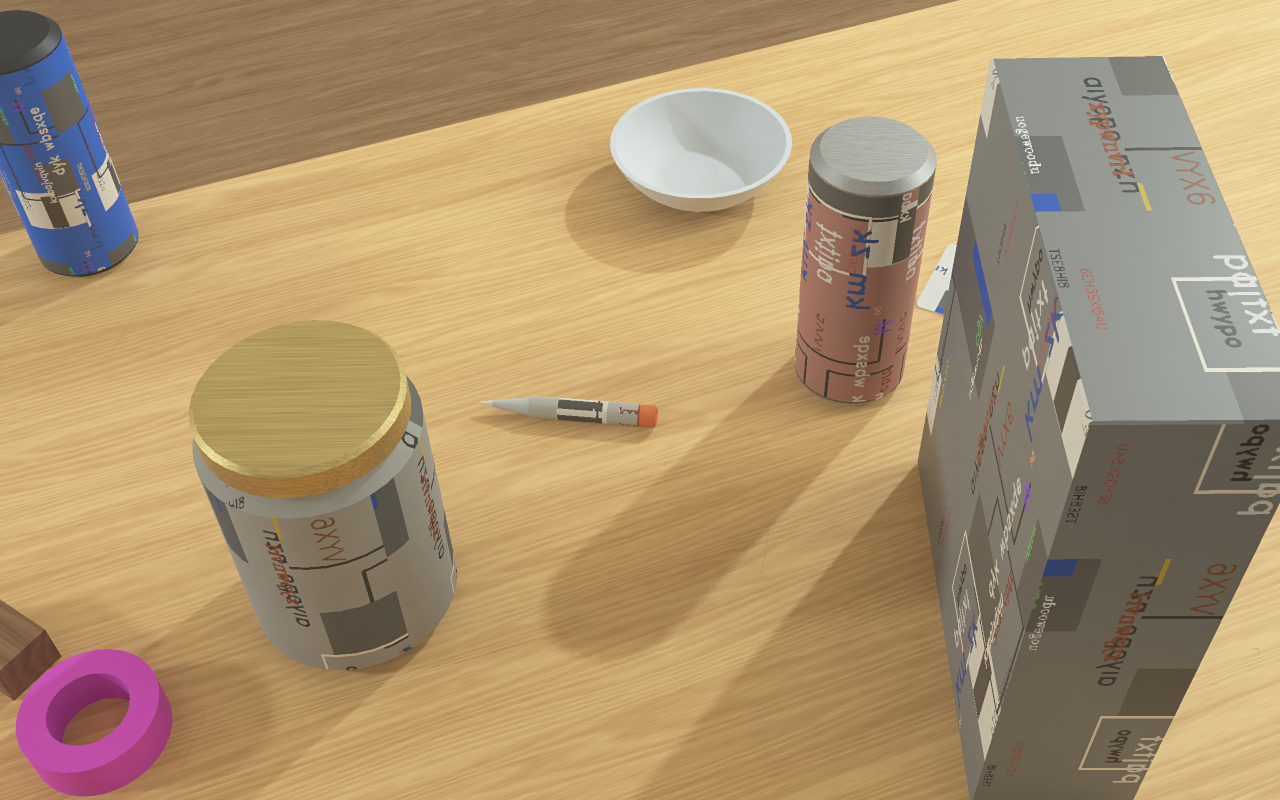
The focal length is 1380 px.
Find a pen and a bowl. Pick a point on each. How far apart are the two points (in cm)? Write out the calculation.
Pen: at (580, 410), depth ≈ 65.3 cm
Bowl: at (701, 148), depth ≈ 79.6 cm
Offset in the image plane ≈ 16.3 cm
Depth offset = 79.6 − 65.3 = 14.3 cm
Total distance = √(offset in the image plane² + depth offset²) = √(16.3² + 14.3²) = 21.7 cm
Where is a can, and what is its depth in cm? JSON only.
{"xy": [57, 153], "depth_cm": 68.3}
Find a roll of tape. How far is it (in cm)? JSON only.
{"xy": [105, 754], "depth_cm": 52.6}
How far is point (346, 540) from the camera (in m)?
0.51
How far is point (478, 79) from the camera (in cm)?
245.8
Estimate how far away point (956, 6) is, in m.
0.90
